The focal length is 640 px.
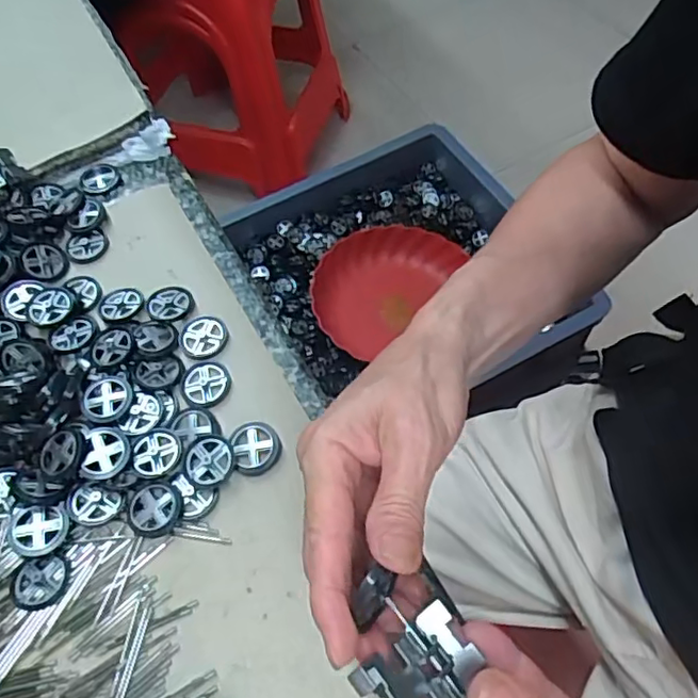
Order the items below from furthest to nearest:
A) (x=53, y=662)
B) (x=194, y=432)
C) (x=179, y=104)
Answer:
1. (x=179, y=104)
2. (x=194, y=432)
3. (x=53, y=662)

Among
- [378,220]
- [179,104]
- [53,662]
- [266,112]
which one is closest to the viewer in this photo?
[53,662]

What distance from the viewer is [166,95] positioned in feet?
4.764

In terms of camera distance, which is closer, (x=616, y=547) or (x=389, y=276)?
(x=616, y=547)

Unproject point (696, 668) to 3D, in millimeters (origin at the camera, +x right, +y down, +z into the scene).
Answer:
(177, 163, 325)

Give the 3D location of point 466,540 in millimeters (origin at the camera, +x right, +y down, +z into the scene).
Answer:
(91, 150, 496)

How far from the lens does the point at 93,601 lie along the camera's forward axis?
0.300m

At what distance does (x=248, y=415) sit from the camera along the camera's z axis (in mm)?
342

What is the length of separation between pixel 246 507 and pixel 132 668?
85mm

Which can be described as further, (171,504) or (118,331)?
(118,331)

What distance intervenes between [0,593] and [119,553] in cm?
5.7

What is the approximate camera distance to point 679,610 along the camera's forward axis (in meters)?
0.348

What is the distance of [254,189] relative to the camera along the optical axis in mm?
1413

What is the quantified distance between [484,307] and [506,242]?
0.055 metres

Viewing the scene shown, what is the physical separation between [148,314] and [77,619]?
0.548 feet

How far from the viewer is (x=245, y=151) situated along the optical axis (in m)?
1.292

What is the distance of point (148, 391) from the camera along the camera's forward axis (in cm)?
35.2

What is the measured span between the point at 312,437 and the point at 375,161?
78.1 centimetres

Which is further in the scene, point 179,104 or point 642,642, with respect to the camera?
point 179,104

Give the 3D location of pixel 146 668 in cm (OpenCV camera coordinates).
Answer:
(-9.0, 14.2, 28.4)

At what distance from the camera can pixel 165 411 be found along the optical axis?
0.346m

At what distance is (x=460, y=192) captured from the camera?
97.4cm
